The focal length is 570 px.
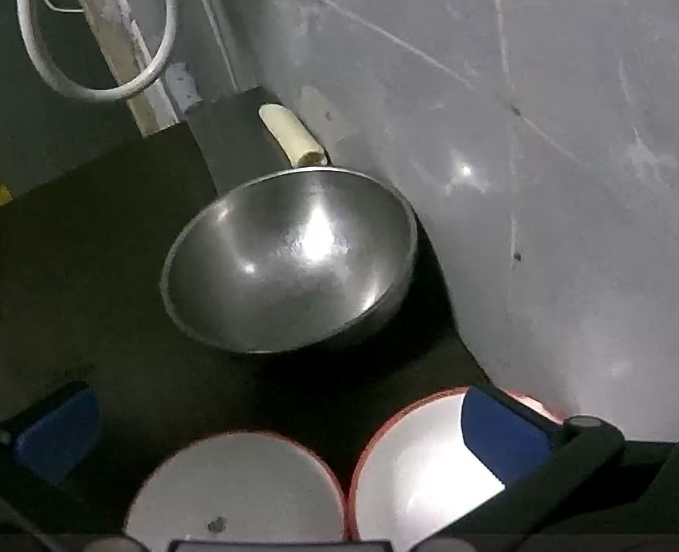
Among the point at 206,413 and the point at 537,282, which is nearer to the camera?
the point at 537,282

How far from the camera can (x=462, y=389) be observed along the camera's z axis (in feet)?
0.706

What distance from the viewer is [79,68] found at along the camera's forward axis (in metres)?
0.980

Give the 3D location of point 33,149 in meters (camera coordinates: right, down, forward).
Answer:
(-0.635, -0.261, 1.047)

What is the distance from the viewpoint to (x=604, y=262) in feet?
0.455

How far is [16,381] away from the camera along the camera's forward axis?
31.3 centimetres

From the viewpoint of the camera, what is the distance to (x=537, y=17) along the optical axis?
0.387ft

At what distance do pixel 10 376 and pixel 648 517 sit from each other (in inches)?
14.14

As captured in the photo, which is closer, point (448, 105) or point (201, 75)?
point (448, 105)

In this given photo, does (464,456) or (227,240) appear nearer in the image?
(464,456)

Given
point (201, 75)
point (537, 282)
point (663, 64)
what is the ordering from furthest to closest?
point (201, 75)
point (537, 282)
point (663, 64)

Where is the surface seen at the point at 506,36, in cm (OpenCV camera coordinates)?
(4.4, -6.0, 13.3)

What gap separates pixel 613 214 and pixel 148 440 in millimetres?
237

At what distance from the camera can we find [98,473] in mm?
259

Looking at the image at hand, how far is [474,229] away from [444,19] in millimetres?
83

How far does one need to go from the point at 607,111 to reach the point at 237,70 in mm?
573

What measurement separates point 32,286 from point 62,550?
377 mm

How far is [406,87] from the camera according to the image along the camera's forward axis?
0.212 metres

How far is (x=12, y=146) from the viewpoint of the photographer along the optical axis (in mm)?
1023

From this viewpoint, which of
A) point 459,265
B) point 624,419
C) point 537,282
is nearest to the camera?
point 624,419

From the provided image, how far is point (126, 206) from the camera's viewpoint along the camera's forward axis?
1.369ft

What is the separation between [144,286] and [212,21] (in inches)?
17.02

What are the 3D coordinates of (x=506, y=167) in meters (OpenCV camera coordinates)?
(0.052, -0.033, 0.168)
